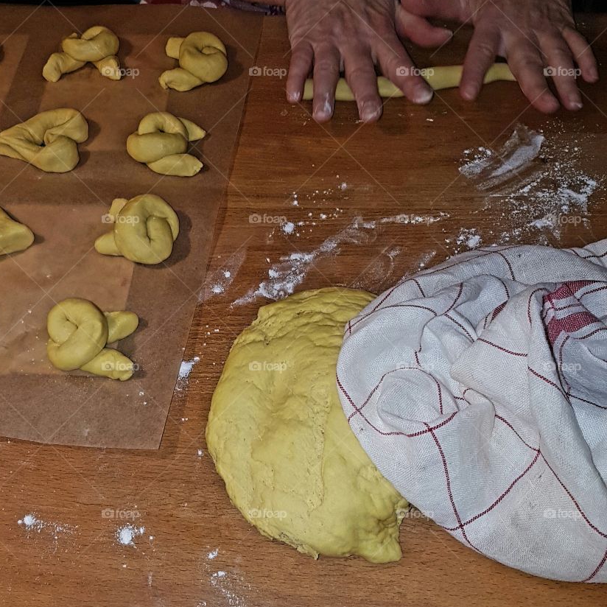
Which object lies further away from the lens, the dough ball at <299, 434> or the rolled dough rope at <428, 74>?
The rolled dough rope.
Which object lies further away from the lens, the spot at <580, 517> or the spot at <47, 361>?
The spot at <47, 361>.
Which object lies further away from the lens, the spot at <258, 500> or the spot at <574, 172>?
The spot at <574, 172>.
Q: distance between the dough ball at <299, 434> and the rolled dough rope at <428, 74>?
Approximately 434 millimeters.
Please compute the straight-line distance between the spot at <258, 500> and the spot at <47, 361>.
Approximately 240 millimeters.
